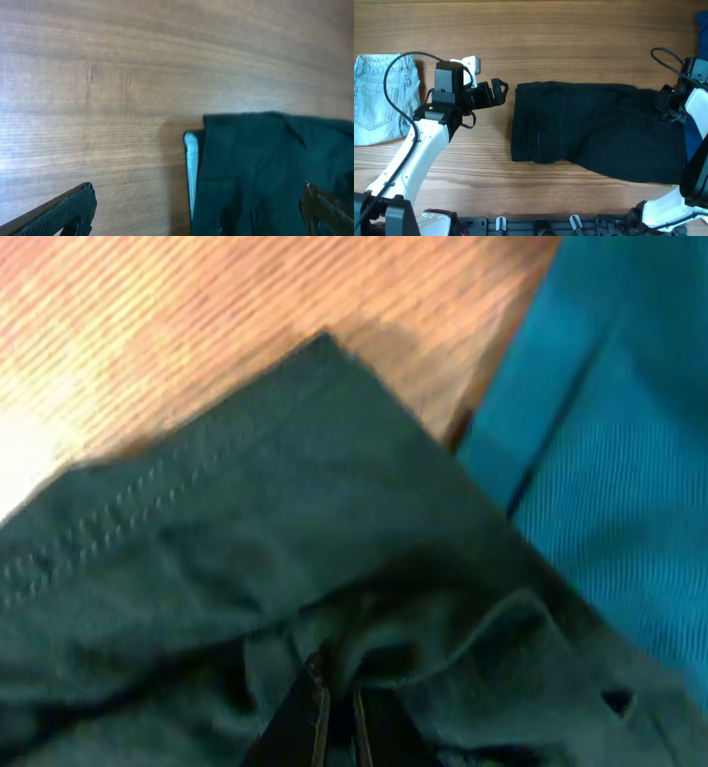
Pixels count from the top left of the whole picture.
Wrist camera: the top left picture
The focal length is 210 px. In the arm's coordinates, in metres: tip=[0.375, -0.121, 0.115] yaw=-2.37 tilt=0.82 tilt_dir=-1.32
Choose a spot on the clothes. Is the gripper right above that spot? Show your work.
Clothes: pixel (285, 171)
Spot straight below the gripper: (135, 179)
Gap right in the image ≈ 0.191 m
Gap up in the image ≈ 0.008 m
Image right, in the arm's axes = (cos(yaw), sin(yaw)) = (cos(-2.37), sin(-2.37)) = (-0.717, -0.697)
Image up, in the arm's axes = (-sin(yaw), cos(yaw)) = (0.697, -0.717)
Move = gap right × image right + gap up × image up = 0.191 × (-0.717, -0.697) + 0.008 × (0.697, -0.717) = (-0.131, -0.139) m
Goal = tip + move = (0.375, -0.121) + (-0.131, -0.139) = (0.244, -0.260) m
Length of the move = √((-0.131)² + (-0.139)²) = 0.191 m
Lined up (within 0.02 m)? 0.191 ≥ 0.02, so no
